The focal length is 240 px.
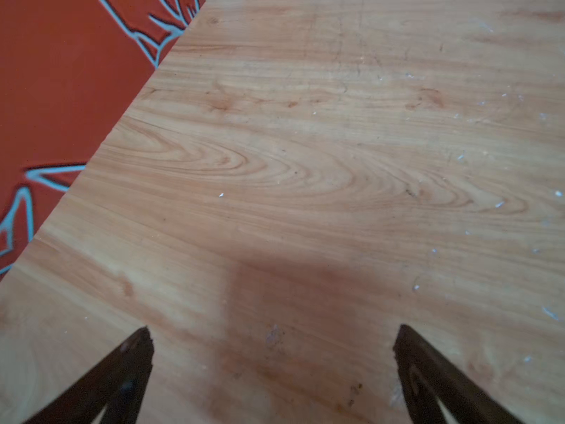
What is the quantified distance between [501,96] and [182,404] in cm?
29.3

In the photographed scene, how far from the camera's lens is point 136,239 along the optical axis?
0.181 meters

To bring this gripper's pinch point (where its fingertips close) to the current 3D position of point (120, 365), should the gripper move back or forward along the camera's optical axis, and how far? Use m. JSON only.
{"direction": "back", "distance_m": 0.022}

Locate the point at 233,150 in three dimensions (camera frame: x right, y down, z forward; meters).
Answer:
(-0.043, -0.050, 0.203)

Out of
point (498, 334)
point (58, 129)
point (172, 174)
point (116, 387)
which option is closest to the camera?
point (116, 387)

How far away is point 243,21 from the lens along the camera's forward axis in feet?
0.939

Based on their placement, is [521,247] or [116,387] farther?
[521,247]

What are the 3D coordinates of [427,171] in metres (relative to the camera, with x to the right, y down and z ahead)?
(0.100, -0.026, 0.171)

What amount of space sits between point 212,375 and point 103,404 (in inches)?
3.17

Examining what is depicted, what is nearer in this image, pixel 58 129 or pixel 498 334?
pixel 498 334

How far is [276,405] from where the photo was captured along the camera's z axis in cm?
12.8

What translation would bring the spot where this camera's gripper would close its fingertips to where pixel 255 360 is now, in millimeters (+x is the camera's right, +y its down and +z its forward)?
(-10, 31, 42)

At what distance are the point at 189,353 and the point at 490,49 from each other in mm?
321

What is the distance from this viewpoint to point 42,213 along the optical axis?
0.768ft

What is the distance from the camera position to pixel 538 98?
182 millimetres

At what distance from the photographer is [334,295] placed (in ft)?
0.480

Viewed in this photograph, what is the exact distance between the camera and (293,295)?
14.9cm

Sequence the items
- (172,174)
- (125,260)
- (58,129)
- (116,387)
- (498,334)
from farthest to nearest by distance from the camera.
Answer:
1. (58,129)
2. (172,174)
3. (125,260)
4. (498,334)
5. (116,387)

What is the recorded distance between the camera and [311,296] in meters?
0.148

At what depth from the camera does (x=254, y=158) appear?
0.645 ft

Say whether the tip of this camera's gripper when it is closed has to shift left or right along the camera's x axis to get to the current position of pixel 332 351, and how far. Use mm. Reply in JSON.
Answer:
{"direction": "right", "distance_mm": 33}

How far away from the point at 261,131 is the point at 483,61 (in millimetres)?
194

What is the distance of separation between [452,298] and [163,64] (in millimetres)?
344

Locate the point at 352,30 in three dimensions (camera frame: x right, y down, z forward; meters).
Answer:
(0.072, -0.177, 0.247)

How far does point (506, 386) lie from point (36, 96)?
393 mm

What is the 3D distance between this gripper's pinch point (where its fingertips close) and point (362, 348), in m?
0.065

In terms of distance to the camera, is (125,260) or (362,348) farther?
(125,260)
